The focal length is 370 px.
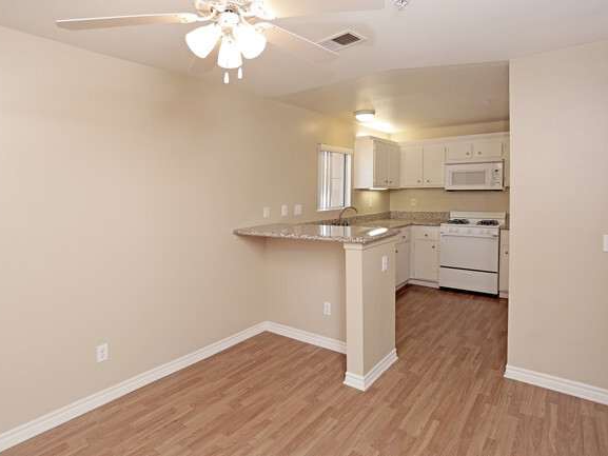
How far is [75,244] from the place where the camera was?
2.41 m

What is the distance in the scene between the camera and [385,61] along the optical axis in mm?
2632

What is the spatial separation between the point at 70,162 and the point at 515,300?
3198 millimetres

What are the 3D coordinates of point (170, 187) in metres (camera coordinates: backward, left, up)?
(-2.91, 1.04, 0.31)

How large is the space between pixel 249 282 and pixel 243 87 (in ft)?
5.91

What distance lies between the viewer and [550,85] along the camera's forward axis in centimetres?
249

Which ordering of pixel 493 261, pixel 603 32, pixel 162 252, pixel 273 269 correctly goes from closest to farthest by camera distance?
pixel 603 32 < pixel 162 252 < pixel 273 269 < pixel 493 261

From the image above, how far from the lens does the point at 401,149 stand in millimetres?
5816

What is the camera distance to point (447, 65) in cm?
276

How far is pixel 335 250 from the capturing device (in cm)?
327

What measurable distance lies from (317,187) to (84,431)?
319 cm

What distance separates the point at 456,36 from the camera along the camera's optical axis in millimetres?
2204

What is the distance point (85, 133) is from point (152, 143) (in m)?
0.45

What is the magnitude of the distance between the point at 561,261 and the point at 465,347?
119cm

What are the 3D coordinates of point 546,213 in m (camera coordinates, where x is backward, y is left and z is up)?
(-2.56, -1.69, 0.10)

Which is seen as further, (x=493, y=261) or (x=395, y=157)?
(x=395, y=157)

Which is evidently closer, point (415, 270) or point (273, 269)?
point (273, 269)

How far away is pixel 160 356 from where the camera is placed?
289 centimetres

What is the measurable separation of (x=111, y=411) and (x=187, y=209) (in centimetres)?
150

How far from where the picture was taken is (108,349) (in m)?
2.58

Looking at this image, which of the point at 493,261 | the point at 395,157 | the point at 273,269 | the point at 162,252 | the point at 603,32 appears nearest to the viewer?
the point at 603,32

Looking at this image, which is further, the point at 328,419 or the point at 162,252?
the point at 162,252

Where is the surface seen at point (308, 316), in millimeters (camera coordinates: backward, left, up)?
(-3504, -41, -834)
